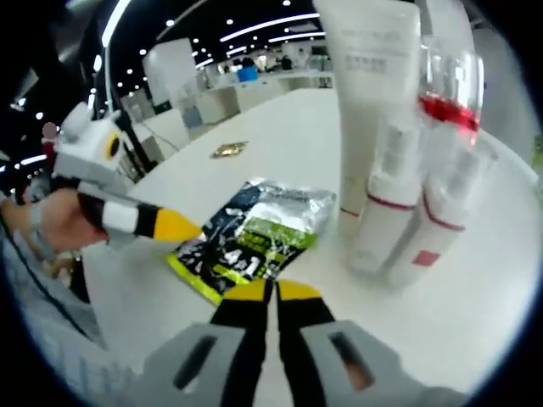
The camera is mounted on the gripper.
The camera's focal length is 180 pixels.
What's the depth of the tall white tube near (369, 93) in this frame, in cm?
6.7 cm
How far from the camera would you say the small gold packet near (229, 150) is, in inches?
13.4 in
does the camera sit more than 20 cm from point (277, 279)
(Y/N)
N
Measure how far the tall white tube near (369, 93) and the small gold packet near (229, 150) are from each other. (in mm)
309 mm
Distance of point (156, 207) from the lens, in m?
0.142 m
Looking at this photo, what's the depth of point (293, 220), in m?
0.173 m
